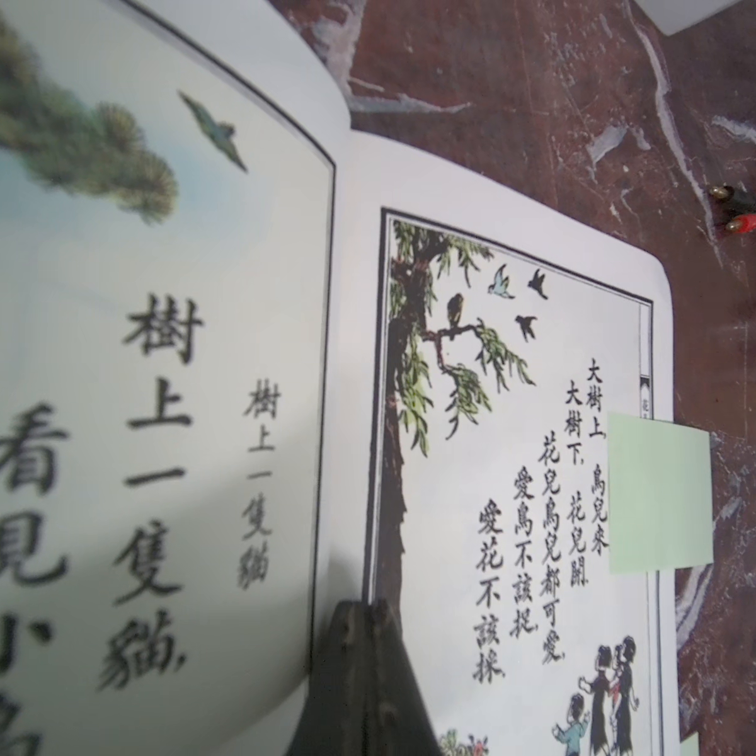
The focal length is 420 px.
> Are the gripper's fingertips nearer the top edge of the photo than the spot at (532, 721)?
yes
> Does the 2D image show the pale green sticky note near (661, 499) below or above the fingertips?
above
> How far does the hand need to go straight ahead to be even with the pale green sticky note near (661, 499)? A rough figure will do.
about 0.07 m
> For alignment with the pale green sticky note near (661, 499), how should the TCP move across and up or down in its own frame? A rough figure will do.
0.12 m right and 0.03 m down
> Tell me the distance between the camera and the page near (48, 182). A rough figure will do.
about 0.06 m
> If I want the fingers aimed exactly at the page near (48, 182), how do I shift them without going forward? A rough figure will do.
0.04 m left and 0.08 m up
